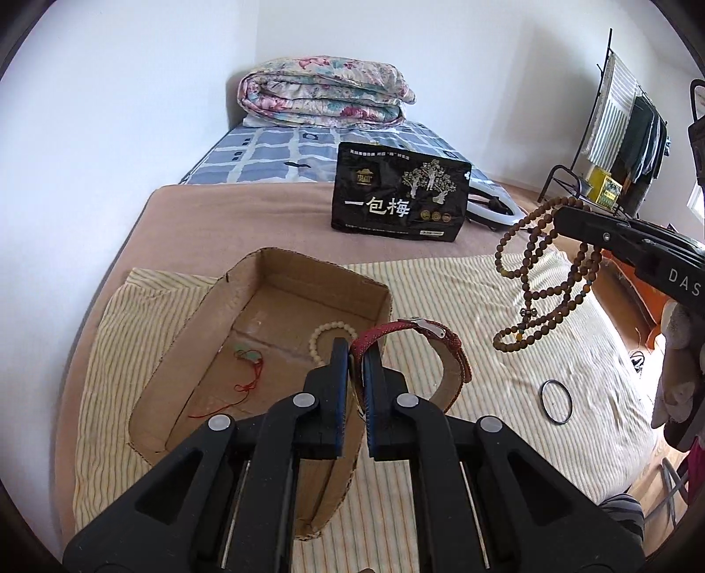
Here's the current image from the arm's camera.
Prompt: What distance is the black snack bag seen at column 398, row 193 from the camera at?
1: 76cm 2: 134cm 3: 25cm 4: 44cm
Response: 4: 44cm

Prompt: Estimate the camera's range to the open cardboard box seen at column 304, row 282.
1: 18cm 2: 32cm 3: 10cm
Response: 2: 32cm

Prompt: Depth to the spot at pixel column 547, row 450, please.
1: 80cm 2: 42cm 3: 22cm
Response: 3: 22cm

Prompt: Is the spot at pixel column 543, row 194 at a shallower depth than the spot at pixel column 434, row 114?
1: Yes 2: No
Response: 2: No

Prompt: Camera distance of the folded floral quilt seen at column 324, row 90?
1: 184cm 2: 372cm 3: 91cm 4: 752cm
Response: 3: 91cm

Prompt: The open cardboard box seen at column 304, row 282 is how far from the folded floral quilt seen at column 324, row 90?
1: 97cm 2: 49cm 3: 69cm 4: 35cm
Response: 1: 97cm

